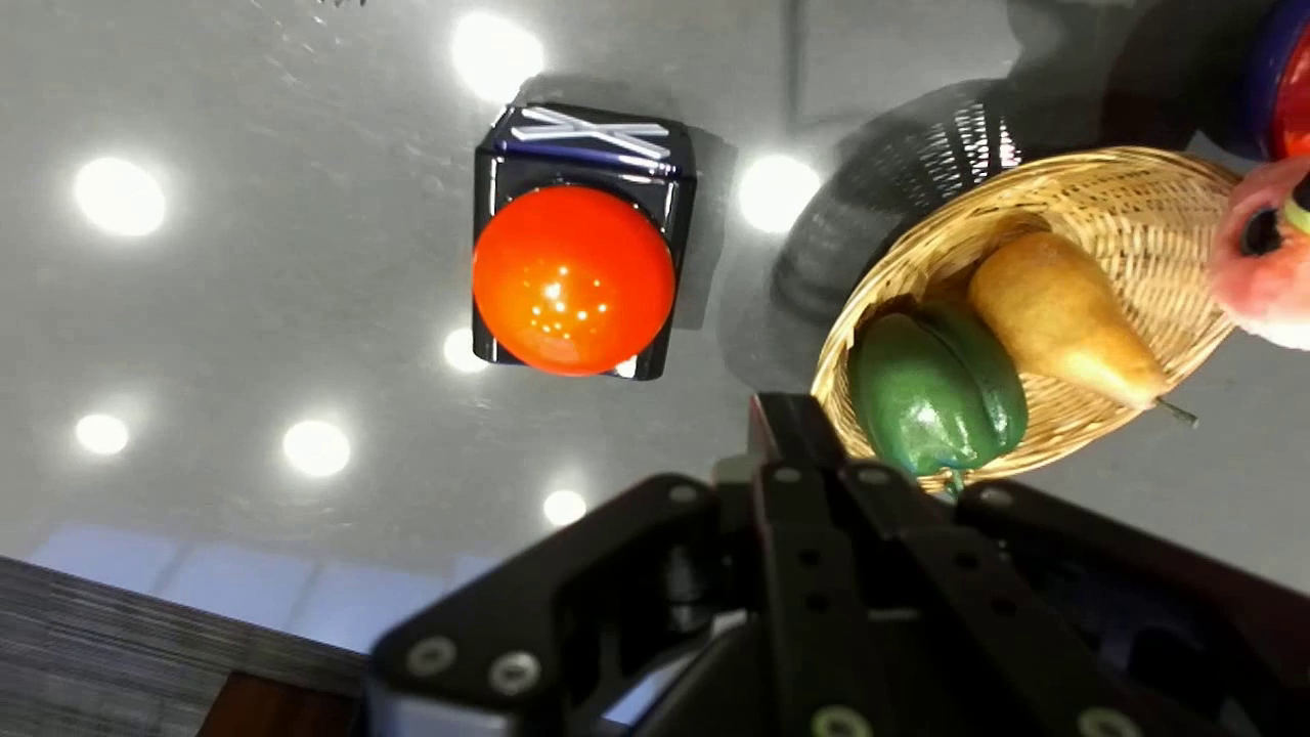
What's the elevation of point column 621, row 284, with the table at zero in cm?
10.6

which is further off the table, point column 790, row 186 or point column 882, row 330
point column 882, row 330

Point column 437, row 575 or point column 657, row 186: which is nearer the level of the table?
point column 437, row 575

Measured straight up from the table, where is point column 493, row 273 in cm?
10.1

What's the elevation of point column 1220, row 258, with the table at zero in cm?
9.8

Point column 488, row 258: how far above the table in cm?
9.6

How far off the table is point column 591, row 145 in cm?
6.3

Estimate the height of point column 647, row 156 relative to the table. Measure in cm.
6.2

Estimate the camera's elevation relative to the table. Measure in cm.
38.6

